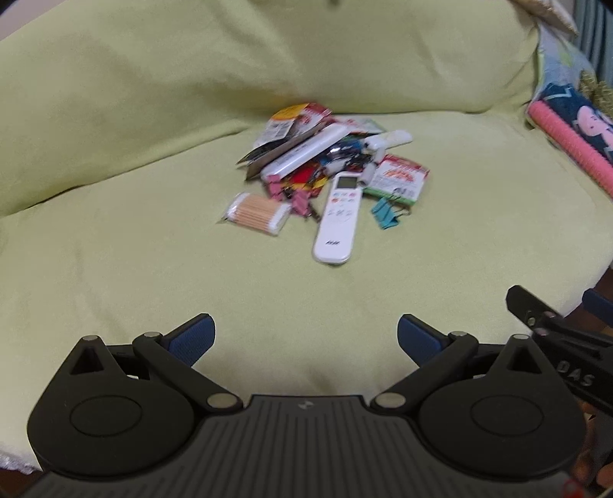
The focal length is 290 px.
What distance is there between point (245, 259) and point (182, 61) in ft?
1.30

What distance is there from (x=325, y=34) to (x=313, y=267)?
47.2 centimetres

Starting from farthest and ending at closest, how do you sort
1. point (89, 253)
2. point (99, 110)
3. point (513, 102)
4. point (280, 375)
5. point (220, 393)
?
point (513, 102) > point (99, 110) > point (89, 253) > point (280, 375) > point (220, 393)

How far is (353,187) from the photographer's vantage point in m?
0.40

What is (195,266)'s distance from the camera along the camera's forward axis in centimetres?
31.4

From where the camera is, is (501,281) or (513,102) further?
(513,102)

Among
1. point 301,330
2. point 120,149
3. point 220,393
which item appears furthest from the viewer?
point 120,149

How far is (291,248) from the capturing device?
1.125 feet

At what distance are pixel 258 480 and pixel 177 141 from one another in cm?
59.5

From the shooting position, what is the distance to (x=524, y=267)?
312mm

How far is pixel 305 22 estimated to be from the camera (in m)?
0.43

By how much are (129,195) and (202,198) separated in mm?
153

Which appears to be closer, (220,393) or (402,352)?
(220,393)

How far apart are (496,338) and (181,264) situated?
1.219 feet

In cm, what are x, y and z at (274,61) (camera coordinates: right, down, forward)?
(-7.2, -37.1, 47.0)

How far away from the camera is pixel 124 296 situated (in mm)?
275

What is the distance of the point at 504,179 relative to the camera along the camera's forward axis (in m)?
0.44

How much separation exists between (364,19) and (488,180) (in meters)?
0.41

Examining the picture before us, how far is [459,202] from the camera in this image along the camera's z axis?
0.39 meters

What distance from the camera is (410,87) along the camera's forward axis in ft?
1.88

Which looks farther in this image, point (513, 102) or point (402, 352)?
point (513, 102)

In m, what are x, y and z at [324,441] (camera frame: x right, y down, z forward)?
(0.003, 0.038, 0.048)

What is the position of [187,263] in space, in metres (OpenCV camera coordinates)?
(-0.146, 0.015, 0.315)
